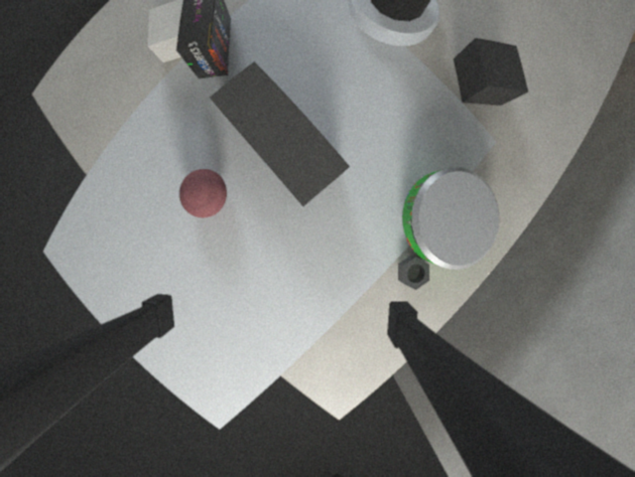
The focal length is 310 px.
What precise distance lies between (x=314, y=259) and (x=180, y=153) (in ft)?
0.502

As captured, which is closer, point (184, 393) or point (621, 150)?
point (184, 393)

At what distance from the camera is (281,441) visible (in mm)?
1137

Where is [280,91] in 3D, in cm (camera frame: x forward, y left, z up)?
(20.5, 2.6, 10.4)

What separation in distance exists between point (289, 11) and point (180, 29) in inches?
4.51

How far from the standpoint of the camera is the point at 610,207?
0.472m

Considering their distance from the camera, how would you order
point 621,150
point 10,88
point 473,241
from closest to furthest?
point 473,241
point 621,150
point 10,88

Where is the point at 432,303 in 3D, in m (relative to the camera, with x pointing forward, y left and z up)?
(0.277, -0.108, -0.061)

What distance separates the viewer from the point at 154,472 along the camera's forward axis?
113.4cm

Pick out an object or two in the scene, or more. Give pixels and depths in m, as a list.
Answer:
- nut (419, 278): 0.267 m
- block (280, 133): 0.207 m
- ball (202, 193): 0.220 m
- can (450, 218): 0.235 m
- cube (489, 73): 0.212 m
- box (204, 37): 0.188 m

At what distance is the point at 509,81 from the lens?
0.700ft

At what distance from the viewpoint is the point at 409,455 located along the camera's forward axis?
117.8 cm

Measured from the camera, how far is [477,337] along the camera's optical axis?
23.57 inches

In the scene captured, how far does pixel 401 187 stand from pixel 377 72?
0.110 meters

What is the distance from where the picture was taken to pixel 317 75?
0.253 m

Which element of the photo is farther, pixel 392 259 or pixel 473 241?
pixel 392 259

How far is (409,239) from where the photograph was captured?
258mm

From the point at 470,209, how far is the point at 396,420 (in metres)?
1.238
